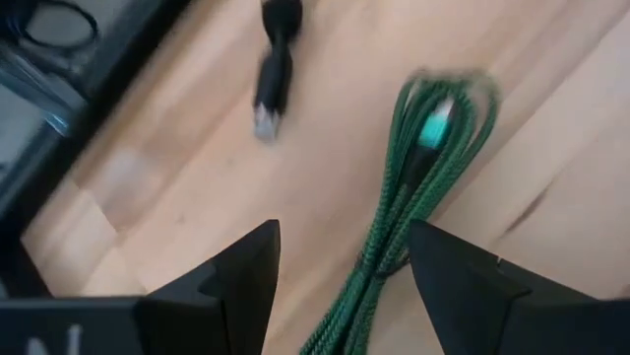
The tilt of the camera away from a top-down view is 20°.
